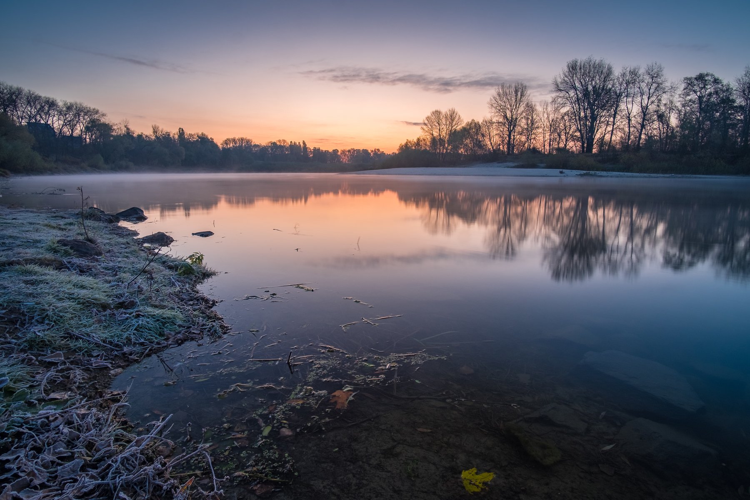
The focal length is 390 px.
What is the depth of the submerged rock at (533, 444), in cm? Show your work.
Edge pixels: (505, 425), (560, 460)
Physical size ≈ 41.3 cm
Apparent size = sqrt((560 - 505)^2 + (460 - 425)^2) = 65 px
Depth = focal length * physical size / apparent size = 390 * 41.3 / 65 = 247.8 cm
